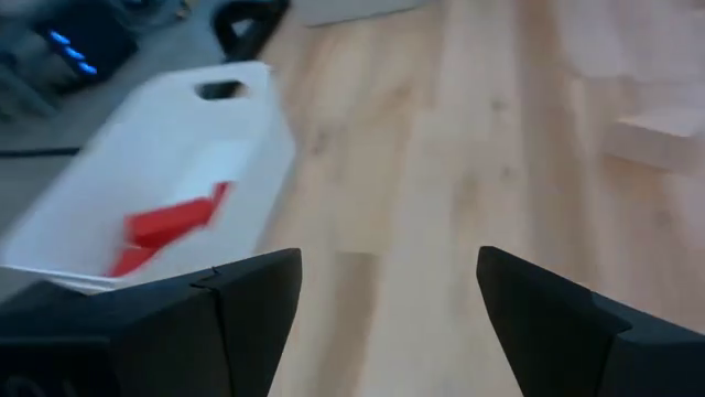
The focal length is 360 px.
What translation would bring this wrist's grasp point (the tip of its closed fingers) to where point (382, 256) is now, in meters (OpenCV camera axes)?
(0.008, 0.018, 0.139)

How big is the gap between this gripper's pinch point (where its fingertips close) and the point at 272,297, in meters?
0.041

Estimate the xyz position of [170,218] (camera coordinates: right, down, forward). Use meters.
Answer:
(-0.154, 0.014, 0.294)

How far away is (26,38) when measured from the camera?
2659 mm

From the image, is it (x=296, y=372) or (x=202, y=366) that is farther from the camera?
(x=296, y=372)

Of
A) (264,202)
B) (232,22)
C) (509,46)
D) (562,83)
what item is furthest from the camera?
(232,22)

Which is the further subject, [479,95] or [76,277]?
[479,95]

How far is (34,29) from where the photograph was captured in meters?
2.514

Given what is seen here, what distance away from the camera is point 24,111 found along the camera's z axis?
2821 mm

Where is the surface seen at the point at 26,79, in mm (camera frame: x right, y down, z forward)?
(-2522, -938, 2712)

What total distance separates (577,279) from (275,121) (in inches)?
9.46

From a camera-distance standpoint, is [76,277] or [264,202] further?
[264,202]

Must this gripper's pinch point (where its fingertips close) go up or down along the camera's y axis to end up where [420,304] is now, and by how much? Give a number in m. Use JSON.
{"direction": "down", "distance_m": 0.044}

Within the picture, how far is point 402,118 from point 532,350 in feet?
0.900

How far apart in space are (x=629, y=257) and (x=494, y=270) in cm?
16.3

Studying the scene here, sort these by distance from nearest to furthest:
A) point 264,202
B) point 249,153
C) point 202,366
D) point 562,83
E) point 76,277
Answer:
point 202,366
point 76,277
point 249,153
point 264,202
point 562,83

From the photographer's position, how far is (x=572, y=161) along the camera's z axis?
25.4cm

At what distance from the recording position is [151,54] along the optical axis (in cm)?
283.1

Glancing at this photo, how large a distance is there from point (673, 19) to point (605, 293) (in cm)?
28.2

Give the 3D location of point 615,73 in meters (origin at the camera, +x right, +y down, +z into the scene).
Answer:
(0.215, -0.107, 0.294)

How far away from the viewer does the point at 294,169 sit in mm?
326

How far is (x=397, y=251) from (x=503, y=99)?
0.562ft

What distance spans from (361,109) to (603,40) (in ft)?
0.751

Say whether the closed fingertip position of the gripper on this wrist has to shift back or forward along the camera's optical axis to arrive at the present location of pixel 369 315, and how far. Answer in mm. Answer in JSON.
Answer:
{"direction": "forward", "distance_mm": 115}

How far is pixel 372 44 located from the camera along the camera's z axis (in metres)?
0.425

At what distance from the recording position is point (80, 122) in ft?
7.970

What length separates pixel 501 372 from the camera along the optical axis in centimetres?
18.6
